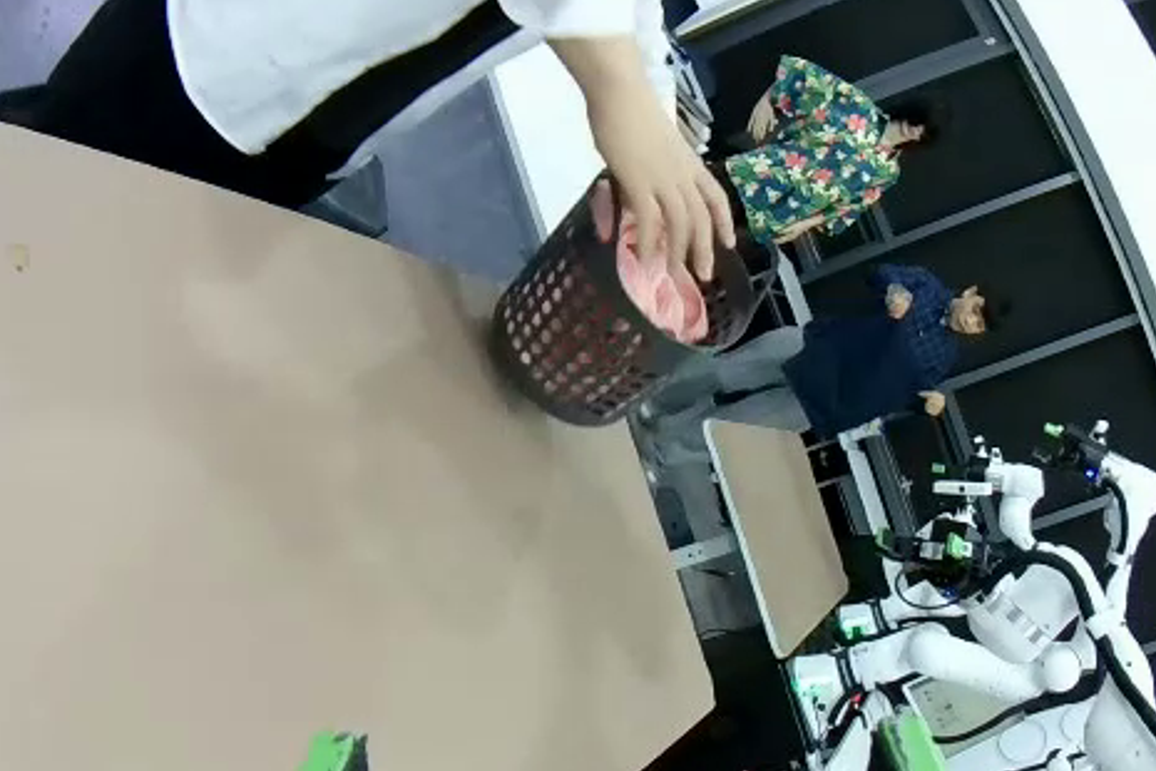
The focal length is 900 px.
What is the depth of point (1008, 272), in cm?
456.5
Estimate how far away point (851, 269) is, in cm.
489.9
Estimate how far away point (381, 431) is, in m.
0.751
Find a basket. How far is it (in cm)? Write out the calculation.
Pixel: (580, 351)
Opposite edges: (539, 252), (681, 365)
Span in the image = √((681 − 539)² + (365 − 252)²) = 181 px
True span ≈ 18.5 cm
Depth = focal length × true span ÷ span in the image = 900 × 18.5 ÷ 181 = 92.0 cm
